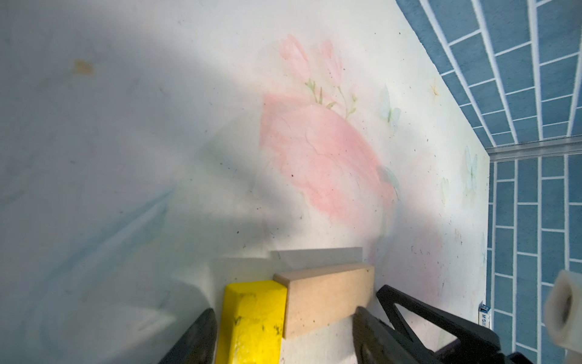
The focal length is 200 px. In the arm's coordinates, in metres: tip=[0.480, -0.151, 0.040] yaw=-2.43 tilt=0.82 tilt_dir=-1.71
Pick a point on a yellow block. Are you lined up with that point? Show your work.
Yellow block: pixel (252, 322)
Where the gripper would land if lowered straight down: (271, 302)
Offset right in the picture ≈ -0.011 m
Offset up in the picture ≈ -0.006 m
Picture right, in the arm's axes = (cos(yaw), sin(yaw)) = (cos(-2.43), sin(-2.43)) = (-0.757, -0.653)
Picture up, in the arm's axes = (-sin(yaw), cos(yaw)) = (0.653, -0.757)
Move = offset right * picture right + offset up * picture up = -0.011 * (-0.757, -0.653) + (-0.006) * (0.653, -0.757) = (0.004, 0.012) m
Target = tip + move = (0.480, -0.151) + (0.004, 0.012) = (0.484, -0.139) m
Length of the move = sqrt(0.004^2 + 0.012^2) = 0.013 m
Lined up (within 0.02 m)? 0.013 < 0.02, so yes
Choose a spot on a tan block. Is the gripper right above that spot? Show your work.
Tan block: pixel (328, 296)
Where the gripper would land if lowered straight down: (271, 302)
Offset right in the picture ≈ 0.042 m
Offset up in the picture ≈ -0.009 m, ignoring height (the point only appears above the landing spot because of the viewpoint)
Picture right, in the arm's axes = (cos(yaw), sin(yaw)) = (cos(-2.43), sin(-2.43)) = (-0.757, -0.653)
Picture up, in the arm's axes = (-sin(yaw), cos(yaw)) = (0.653, -0.757)
Move = offset right * picture right + offset up * picture up = 0.042 * (-0.757, -0.653) + (-0.009) * (0.653, -0.757) = (-0.038, -0.021) m
Target = tip + move = (0.480, -0.151) + (-0.038, -0.021) = (0.442, -0.172) m
Length of the move = sqrt((-0.038)^2 + (-0.021)^2) = 0.043 m
Lined up (within 0.02 m)? 0.043 >= 0.02, so no
